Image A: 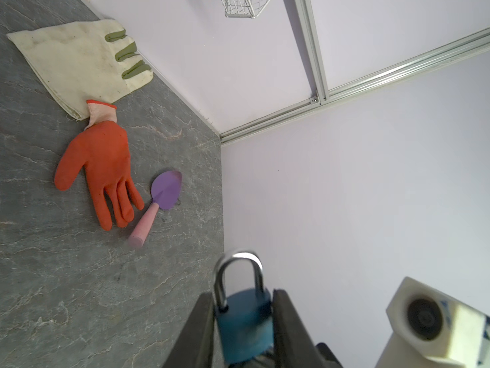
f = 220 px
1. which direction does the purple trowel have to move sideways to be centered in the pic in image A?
right
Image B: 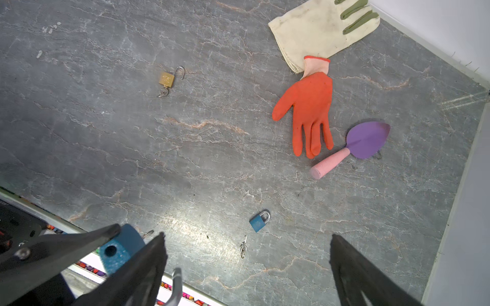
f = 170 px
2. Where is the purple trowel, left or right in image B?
right
